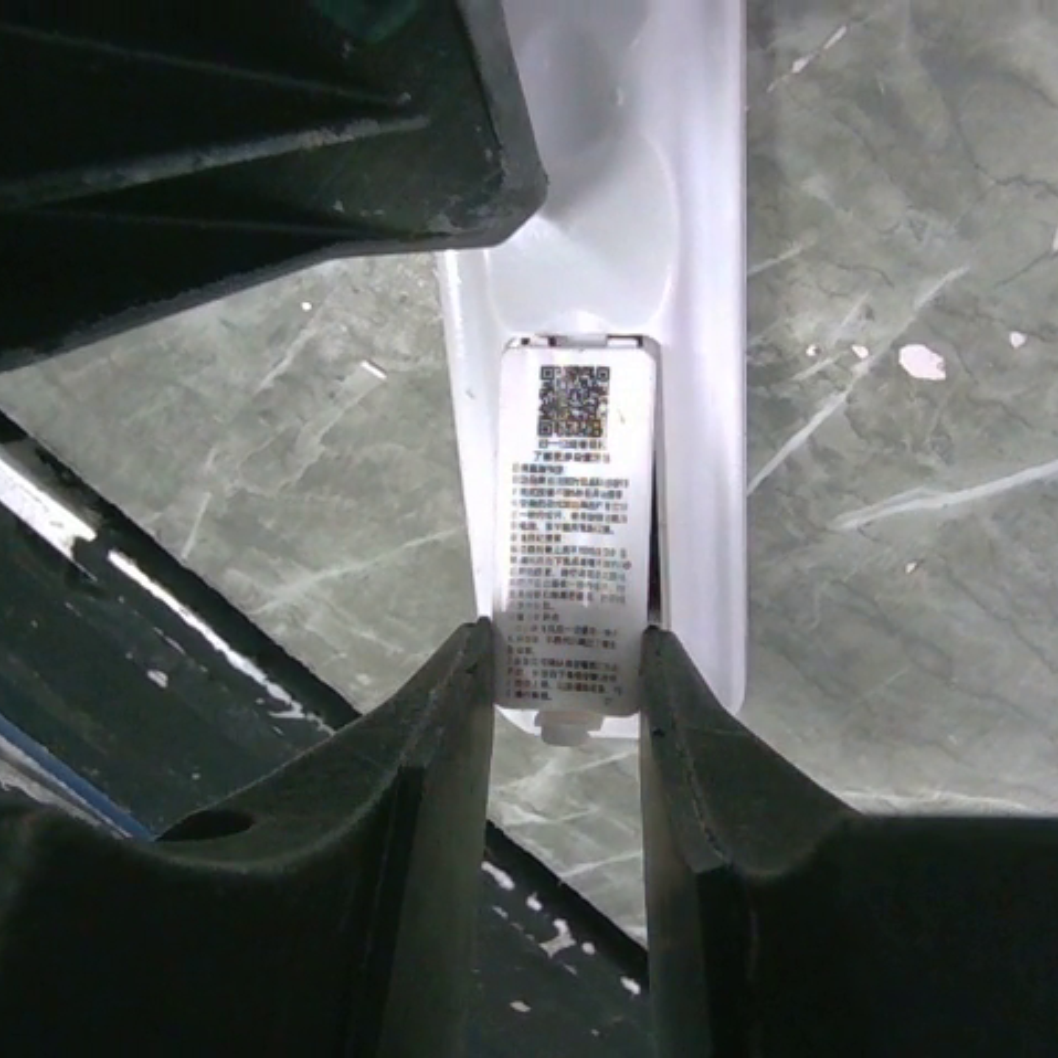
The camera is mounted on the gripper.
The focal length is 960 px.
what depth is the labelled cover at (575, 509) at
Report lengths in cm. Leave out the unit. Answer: 14.2
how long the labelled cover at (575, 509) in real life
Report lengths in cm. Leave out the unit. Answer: 5.6
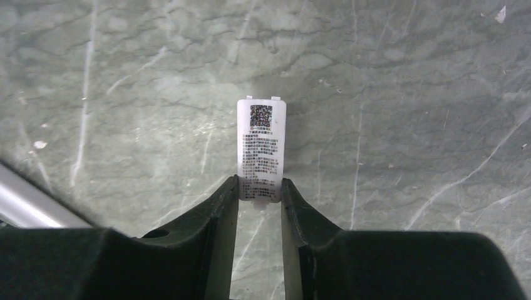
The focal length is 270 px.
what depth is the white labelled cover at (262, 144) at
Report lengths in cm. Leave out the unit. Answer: 13.7
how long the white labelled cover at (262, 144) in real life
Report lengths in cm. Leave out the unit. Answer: 5.4
